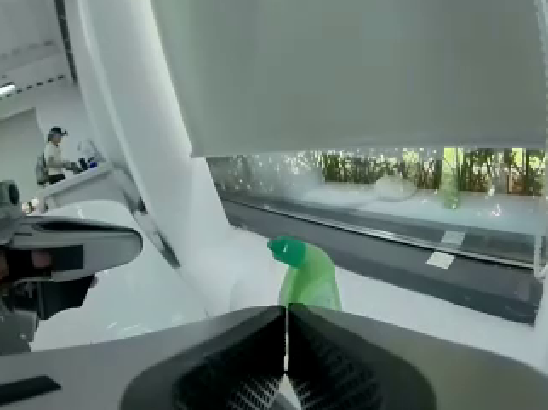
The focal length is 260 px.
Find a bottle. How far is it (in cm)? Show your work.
Position in the image: (308, 273)
Endpoints: (285, 278), (334, 269)
Size in pixels = sqrt((334 - 285)**2 + (278 - 269)**2) = 50 px
Real size ~ 6.1 cm
Distance = focal length * real size / size in pixels = 260 * 6.1 / 50 = 31.7 cm
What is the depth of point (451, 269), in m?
0.391
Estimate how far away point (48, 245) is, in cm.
13.8
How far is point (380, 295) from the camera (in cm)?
45.1
